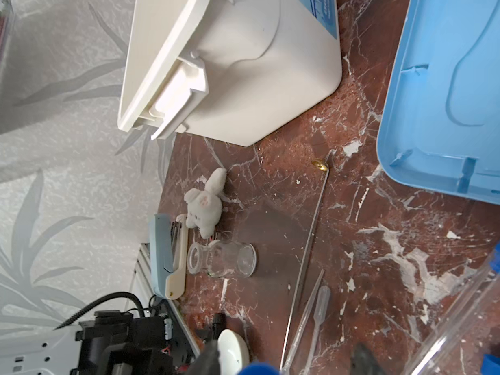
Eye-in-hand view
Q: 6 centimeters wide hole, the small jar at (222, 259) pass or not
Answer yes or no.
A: yes
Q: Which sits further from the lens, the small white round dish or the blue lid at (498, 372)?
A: the small white round dish
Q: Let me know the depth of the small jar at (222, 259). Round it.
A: approx. 34 centimeters
